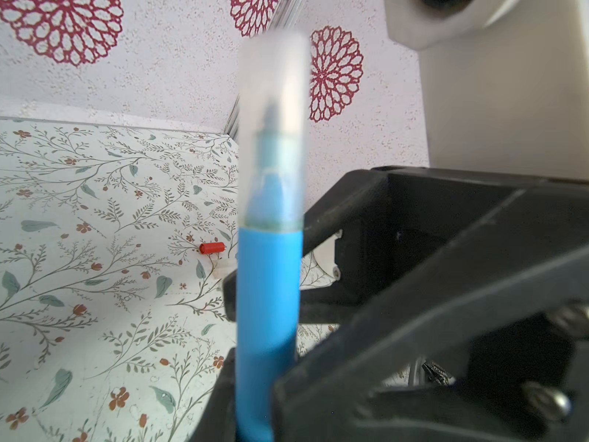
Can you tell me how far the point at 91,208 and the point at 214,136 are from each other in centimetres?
43.4

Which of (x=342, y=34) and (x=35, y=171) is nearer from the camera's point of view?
(x=35, y=171)

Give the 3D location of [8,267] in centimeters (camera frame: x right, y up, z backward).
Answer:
(-29.4, -4.5, -22.0)

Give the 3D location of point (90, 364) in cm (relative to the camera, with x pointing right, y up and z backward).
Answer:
(-19.4, -12.8, -21.5)

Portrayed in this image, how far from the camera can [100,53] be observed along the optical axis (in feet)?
1.35

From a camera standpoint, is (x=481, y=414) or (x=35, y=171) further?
(x=35, y=171)

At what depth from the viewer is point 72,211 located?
299 millimetres

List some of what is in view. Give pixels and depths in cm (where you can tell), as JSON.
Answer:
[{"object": "red cap", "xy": [212, 248], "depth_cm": 38.8}, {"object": "translucent pen cap", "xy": [272, 126]}]

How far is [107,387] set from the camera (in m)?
0.21

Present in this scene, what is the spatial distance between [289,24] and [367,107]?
30.4 cm

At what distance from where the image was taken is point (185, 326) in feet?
0.96

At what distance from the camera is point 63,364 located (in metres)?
0.20

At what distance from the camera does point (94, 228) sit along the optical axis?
0.30 m

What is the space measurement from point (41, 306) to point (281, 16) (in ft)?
2.49

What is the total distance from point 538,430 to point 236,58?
2.530 feet

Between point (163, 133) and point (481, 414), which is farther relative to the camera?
point (163, 133)

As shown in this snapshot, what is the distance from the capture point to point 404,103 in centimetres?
59.1

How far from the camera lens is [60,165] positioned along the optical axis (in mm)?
332
